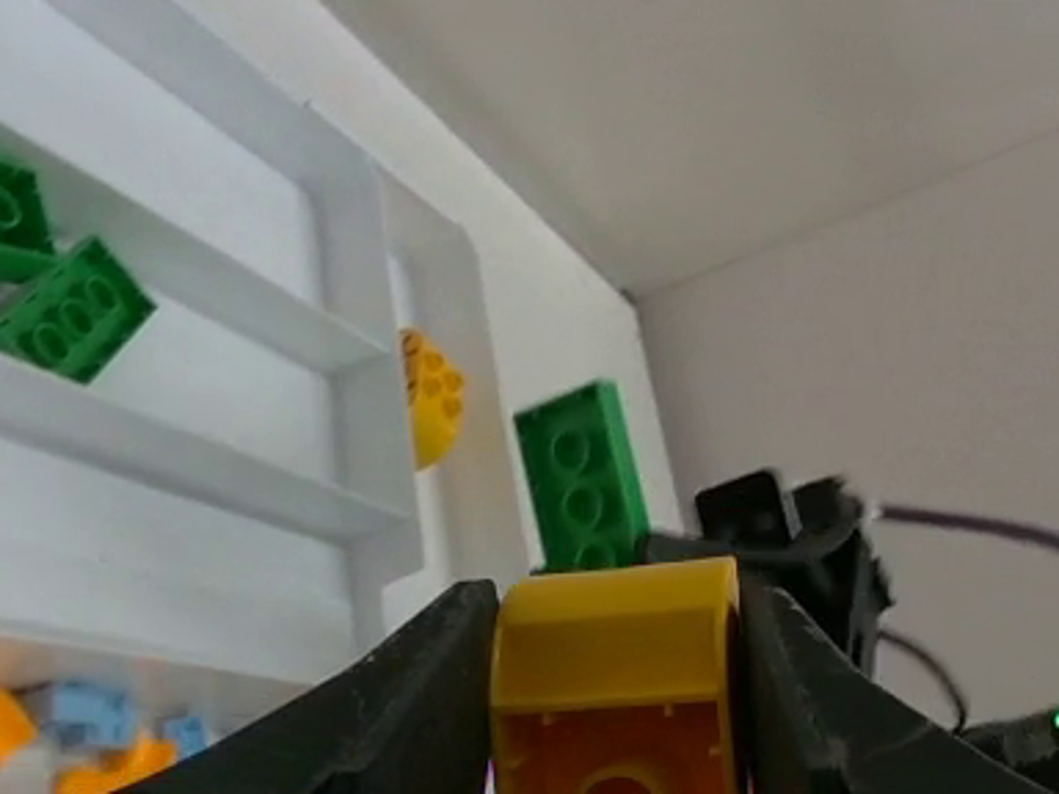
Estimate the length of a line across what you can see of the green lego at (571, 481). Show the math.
Physical span ≈ 3.1 cm
Opposite edges: (529, 491), (634, 467)
Apparent span = √((634 − 529)² + (491 − 467)²) = 108 px
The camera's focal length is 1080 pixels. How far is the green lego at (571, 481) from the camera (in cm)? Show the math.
Depth = focal length × physical span / apparent span = 1080 × 3.1 / 108 = 31.0 cm
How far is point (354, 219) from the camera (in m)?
0.506
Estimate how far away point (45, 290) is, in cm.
33.5
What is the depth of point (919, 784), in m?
0.080
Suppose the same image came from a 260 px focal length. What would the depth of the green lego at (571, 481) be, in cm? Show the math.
Depth = focal length × physical span / apparent span = 260 × 3.1 / 108 = 7.5 cm
